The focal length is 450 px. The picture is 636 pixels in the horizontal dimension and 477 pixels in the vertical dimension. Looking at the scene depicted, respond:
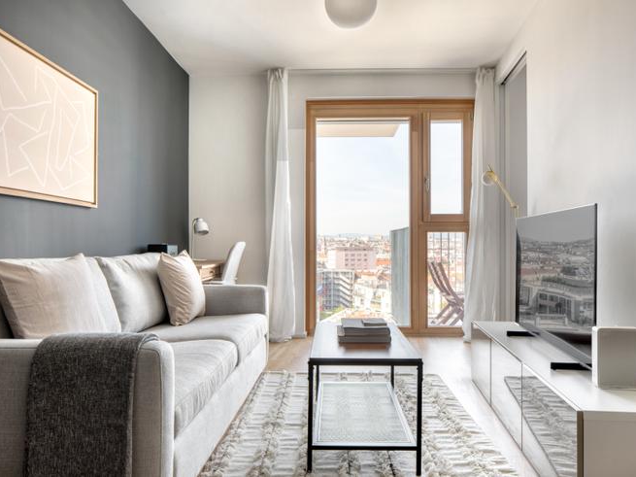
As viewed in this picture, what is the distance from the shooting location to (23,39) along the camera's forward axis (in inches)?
87.9

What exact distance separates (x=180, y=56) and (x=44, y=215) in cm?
241

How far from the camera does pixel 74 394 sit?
1.33m

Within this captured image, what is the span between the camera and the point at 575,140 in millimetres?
2661

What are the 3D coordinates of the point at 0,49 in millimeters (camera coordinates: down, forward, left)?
(-863, 2049, 1447)

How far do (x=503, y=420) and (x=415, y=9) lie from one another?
287 cm

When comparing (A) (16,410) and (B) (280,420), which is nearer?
(A) (16,410)

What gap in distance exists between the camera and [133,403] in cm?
134

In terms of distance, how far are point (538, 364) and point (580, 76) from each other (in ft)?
5.61

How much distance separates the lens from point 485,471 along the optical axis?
73.1 inches

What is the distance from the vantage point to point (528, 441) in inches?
76.1

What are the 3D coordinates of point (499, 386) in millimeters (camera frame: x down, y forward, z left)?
(805, 2418, -990)

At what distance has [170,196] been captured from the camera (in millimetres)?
4142

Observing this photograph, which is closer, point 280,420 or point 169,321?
point 280,420

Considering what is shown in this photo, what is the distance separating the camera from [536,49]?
3.34 metres

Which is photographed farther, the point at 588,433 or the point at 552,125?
the point at 552,125

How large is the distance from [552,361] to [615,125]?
3.98 feet

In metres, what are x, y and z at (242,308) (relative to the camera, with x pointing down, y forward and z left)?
(0.50, 3.19, 0.54)

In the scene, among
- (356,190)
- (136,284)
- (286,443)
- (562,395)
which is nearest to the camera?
(562,395)

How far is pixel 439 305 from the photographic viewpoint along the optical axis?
182 inches

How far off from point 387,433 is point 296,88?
3602mm

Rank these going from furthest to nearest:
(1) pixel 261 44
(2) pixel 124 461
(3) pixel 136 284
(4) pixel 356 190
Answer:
1. (4) pixel 356 190
2. (1) pixel 261 44
3. (3) pixel 136 284
4. (2) pixel 124 461

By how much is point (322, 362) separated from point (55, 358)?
0.99 meters
